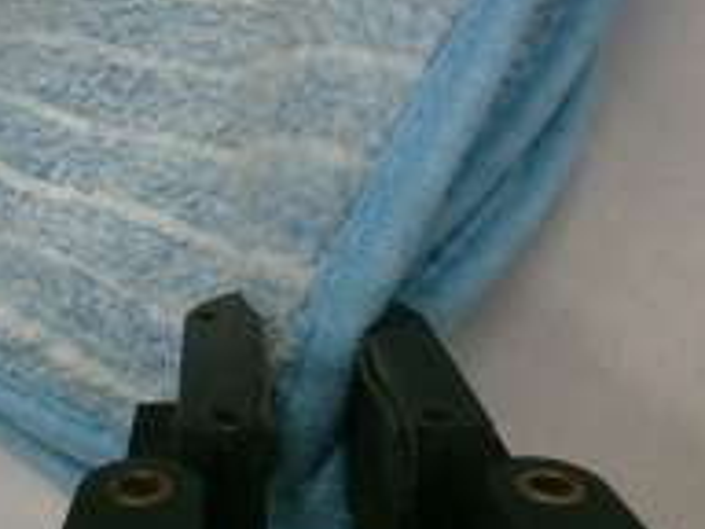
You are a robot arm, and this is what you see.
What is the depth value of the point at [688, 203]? 12.9 centimeters
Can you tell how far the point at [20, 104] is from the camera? 14.5 centimeters
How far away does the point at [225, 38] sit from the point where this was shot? 13.2 centimeters
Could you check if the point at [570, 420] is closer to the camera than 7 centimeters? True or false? False
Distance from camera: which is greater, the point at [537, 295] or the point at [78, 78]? The point at [78, 78]
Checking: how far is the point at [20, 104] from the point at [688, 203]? 11.5 centimeters
